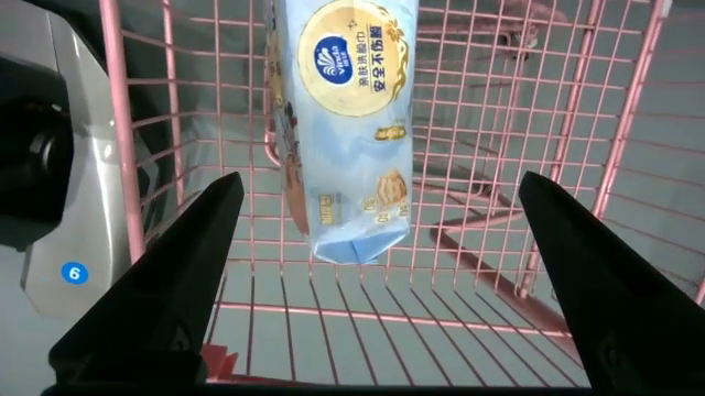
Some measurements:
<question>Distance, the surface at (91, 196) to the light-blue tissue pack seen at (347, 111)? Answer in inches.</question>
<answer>Around 27.9 inches, point to point.</answer>
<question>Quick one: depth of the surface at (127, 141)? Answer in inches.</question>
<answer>Maybe 6.9 inches.</answer>
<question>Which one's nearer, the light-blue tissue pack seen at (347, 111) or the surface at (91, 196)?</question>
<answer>The closer one is the light-blue tissue pack seen at (347, 111).</answer>
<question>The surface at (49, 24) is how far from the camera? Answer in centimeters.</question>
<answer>It's 57.2 centimeters away.</answer>
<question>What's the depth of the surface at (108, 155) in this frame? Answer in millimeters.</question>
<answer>Roughly 668 millimeters from the viewpoint.</answer>
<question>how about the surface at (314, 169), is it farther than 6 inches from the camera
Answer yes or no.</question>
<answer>yes</answer>
